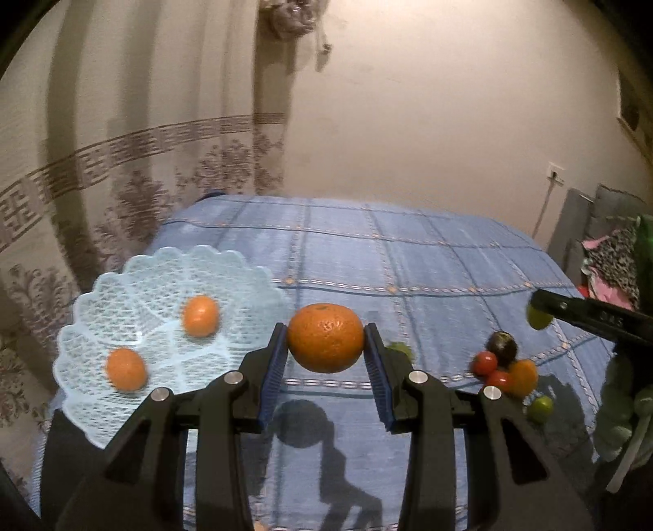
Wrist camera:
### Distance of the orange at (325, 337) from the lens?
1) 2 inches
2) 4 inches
2)

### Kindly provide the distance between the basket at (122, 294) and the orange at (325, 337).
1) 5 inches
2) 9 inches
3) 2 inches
2)

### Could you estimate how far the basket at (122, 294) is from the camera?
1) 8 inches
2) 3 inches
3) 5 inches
1)

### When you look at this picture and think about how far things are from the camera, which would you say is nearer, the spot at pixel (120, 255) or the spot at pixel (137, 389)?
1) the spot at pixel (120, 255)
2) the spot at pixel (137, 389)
2)

